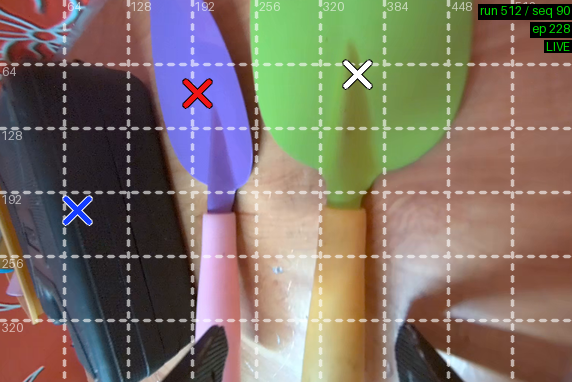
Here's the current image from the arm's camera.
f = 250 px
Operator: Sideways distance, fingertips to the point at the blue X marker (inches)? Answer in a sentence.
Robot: The side-to-side move that centers the gripper on the point at the blue X marker is 5.2 inches left.
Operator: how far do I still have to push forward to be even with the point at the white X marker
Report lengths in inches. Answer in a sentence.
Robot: In the gripper's forward direction, the gap from the tips to the point at the white X marker measures 1.3 inches.
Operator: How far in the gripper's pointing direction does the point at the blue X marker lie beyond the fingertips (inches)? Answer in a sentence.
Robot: The along-axis distance from the fingertips to the point at the blue X marker works out to 2.3 inches.
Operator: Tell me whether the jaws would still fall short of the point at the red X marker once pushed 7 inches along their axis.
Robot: nope
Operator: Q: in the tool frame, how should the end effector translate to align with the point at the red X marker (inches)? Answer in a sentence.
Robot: Lining the jaws up with the point at the red X marker requires a translation of 2.4 inches left and 2.9 inches up.
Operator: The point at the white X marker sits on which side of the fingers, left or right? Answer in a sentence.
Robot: The point at the white X marker lies to the gripper's right.
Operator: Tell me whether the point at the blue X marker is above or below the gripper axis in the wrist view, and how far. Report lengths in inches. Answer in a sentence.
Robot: In the gripper's frame, the point at the blue X marker sits relative to its pointing line, up or down, at 0.7 inches up.
